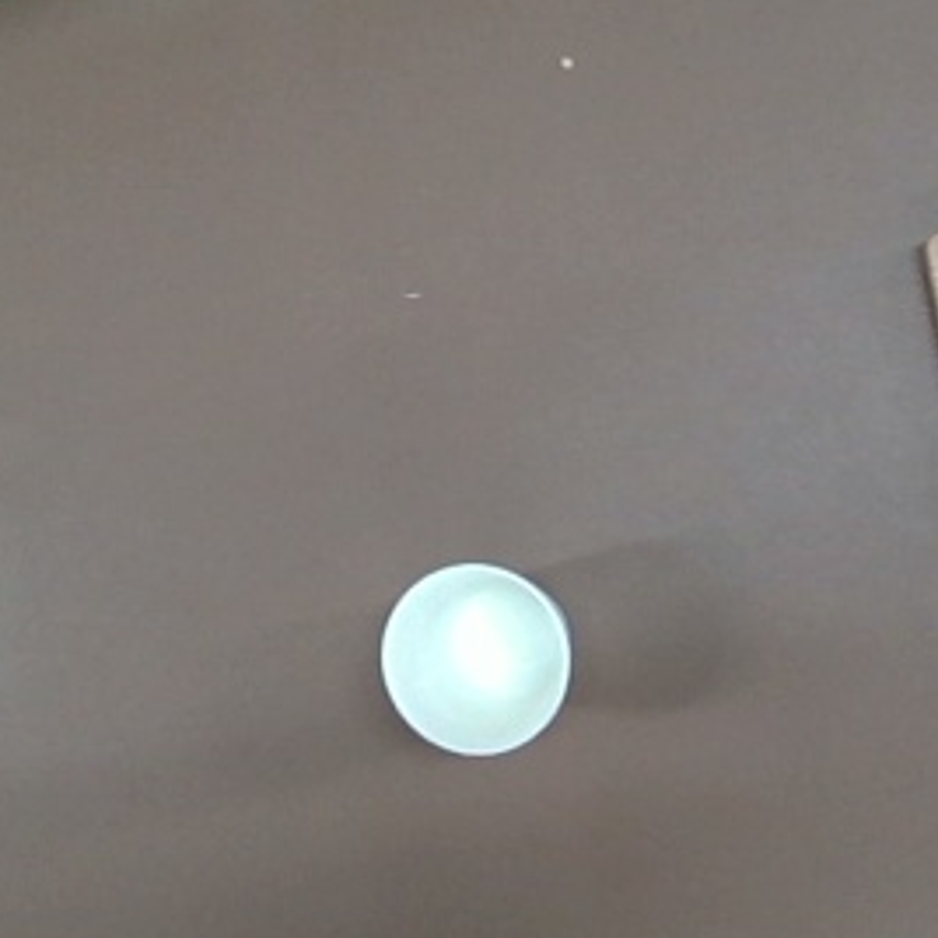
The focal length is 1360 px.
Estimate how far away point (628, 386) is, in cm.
61.6
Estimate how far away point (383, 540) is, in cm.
63.4
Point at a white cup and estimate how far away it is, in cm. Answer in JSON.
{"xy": [477, 656], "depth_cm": 56.3}
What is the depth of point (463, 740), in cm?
55.1
